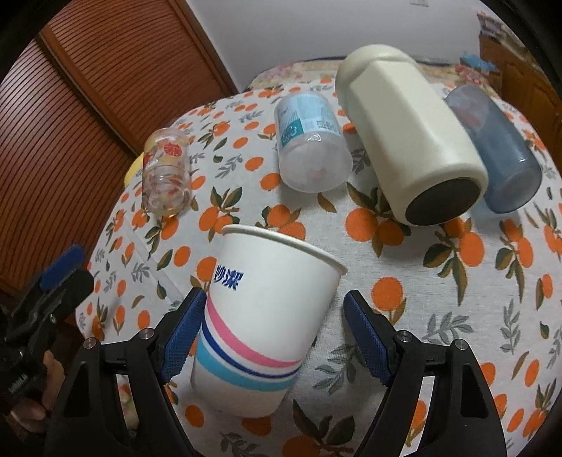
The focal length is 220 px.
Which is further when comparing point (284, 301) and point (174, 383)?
point (174, 383)

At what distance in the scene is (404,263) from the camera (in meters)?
0.12

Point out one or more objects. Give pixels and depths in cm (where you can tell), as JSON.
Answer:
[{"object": "white paper cup", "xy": [259, 313], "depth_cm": 8.2}, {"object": "blue tumbler", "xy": [498, 151]}]

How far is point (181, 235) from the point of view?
203 mm

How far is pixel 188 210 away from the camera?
0.22 meters

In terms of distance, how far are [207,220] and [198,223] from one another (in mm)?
11

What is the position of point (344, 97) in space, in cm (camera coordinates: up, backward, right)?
(11.2, -14.6, 5.7)

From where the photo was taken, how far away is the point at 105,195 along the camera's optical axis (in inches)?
23.62

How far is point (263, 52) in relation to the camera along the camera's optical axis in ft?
4.99

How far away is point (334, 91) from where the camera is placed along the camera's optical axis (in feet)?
0.81

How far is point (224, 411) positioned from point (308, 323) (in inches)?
2.55

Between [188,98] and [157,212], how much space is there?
93.9 centimetres

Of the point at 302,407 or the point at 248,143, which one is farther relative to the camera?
the point at 248,143

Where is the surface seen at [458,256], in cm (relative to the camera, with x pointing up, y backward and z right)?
(-1.6, -10.8, 12.5)

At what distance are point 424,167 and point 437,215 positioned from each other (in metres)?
0.05

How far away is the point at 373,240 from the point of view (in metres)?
0.14

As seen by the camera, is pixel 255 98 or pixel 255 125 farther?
pixel 255 98

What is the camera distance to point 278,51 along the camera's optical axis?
1488mm
